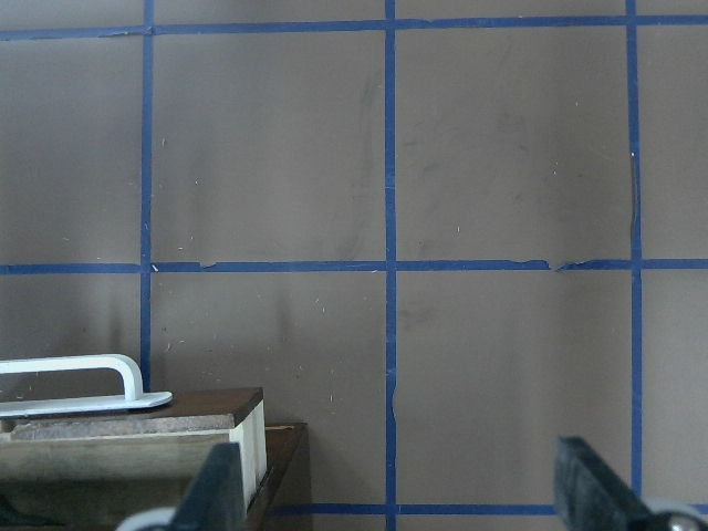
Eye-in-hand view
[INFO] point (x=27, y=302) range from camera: 514 millimeters
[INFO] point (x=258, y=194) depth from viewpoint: 508 millimeters
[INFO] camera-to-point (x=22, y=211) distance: 515 millimeters
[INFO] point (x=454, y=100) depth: 504 millimeters
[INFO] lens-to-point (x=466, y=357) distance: 501 millimeters
